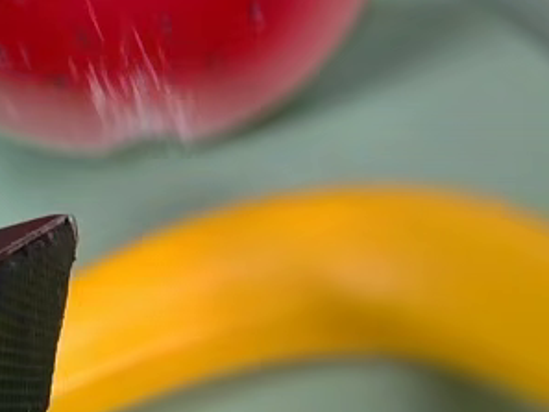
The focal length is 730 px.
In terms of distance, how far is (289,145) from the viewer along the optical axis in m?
0.194

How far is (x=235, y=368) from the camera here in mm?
159

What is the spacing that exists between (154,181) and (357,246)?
0.066 m

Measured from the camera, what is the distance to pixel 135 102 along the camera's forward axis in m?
0.184

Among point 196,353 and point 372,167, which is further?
point 372,167

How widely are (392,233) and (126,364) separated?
63 mm

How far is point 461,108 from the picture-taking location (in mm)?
190

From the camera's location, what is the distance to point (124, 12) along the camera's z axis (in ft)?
0.551

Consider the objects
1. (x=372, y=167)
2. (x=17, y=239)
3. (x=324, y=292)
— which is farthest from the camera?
(x=372, y=167)

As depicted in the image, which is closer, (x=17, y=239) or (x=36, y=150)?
(x=17, y=239)

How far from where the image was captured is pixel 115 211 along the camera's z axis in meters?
0.193

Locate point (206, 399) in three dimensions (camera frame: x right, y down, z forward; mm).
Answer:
(-16, 44, 167)

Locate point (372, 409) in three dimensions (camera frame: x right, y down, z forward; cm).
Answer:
(2.1, 4.4, 16.1)

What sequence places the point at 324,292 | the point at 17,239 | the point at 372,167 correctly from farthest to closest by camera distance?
the point at 372,167
the point at 324,292
the point at 17,239

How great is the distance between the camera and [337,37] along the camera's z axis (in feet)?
0.584

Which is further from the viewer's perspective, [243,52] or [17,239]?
[243,52]

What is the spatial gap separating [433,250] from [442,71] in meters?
0.065

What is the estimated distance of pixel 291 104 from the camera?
199mm

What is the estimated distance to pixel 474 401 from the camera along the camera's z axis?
15.7 cm

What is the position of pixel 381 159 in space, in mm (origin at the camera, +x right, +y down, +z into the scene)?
(27, -12, 187)

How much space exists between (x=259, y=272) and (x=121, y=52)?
0.210 ft

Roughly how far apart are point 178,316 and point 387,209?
0.166 ft

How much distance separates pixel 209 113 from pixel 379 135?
4.5 centimetres
